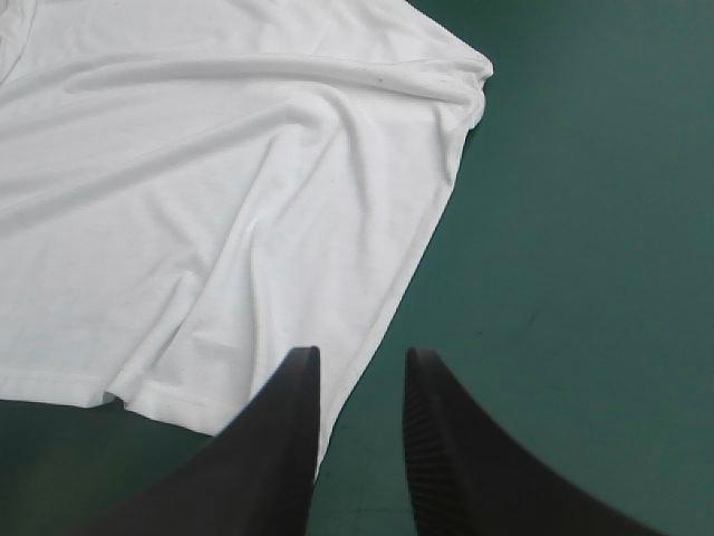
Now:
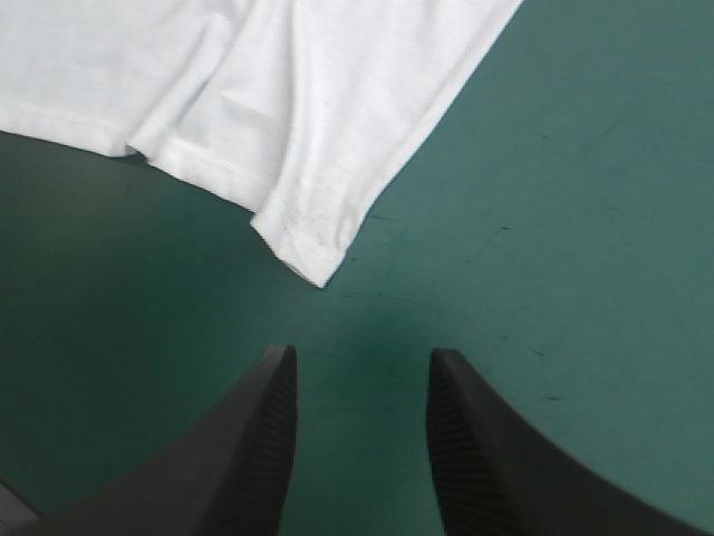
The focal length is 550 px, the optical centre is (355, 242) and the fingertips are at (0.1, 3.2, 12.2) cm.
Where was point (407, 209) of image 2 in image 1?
[371, 415]
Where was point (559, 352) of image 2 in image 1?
out of view
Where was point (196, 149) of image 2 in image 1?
[170, 388]
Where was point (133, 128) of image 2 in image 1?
[111, 378]
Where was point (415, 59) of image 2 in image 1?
[358, 284]
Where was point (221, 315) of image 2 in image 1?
out of view
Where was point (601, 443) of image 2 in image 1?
out of view
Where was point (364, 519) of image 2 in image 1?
out of view
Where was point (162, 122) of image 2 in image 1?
[138, 367]
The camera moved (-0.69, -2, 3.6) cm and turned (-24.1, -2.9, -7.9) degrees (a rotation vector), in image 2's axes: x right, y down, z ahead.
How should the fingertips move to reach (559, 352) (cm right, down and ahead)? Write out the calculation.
Match in image 1: out of view, so can't triangulate
Depth by eye ≈ 28.7 cm
Right of the camera ≈ 10.5 cm
Down from the camera ≈ 5.7 cm
From the fingertips = (right, down, depth) − fingertips = (10.5, 5.7, 28.7) − (0.1, 3.2, 12.2) = (10.4, 2.5, 16.5) cm
If I closed now, would that point be between the fingertips? no
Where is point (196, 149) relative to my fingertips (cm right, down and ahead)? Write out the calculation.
Match in image 1: (170, 388)
Lens distortion: small, but the shift is too small to rely on once the turn is undone
Depth by eye ≈ 31.8 cm
Right of the camera = (x − centre x) × depth ÷ focal length = (196 − 355) × 31.8 ÷ 550 = -9.2 cm
Down from the camera = (y − centre y) × depth ÷ focal length = (149 − 242) × 31.8 ÷ 550 = -5.4 cm
From the fingertips = (right, down, depth) − fingertips = (-9.2, -5.4, 31.8) − (0.1, 3.2, 12.2) = (-9.3, -8.6, 19.6) cm
If I closed now, would that point be between the fingertips? no
